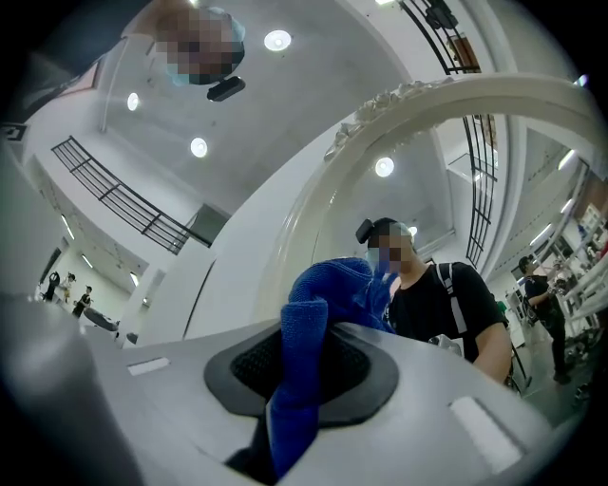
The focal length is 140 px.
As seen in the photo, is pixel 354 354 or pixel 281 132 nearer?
pixel 354 354

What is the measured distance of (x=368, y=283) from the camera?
0.311 feet

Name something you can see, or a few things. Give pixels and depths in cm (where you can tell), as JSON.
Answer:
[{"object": "cloth", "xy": [313, 323], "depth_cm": 7.6}, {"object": "mirror", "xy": [428, 189]}]

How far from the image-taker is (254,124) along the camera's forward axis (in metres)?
2.727

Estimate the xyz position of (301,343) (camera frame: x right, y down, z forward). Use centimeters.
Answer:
(-0.1, 5.7, 7.5)

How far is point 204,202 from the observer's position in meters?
4.085

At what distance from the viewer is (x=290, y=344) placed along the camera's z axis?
0.247 feet

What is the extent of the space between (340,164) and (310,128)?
375.9cm

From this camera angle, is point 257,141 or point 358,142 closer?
point 358,142

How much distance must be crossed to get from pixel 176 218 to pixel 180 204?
1.781 ft

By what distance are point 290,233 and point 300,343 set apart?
0.400 feet

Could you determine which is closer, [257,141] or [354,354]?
[354,354]

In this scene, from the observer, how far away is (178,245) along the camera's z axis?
3041 mm

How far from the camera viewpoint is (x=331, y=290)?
9.6 cm

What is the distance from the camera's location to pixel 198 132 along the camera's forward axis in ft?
8.742

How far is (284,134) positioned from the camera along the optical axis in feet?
9.699

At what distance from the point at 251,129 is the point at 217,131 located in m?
0.928

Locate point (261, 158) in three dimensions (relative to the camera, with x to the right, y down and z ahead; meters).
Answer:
(-1.115, -2.316, 3.394)
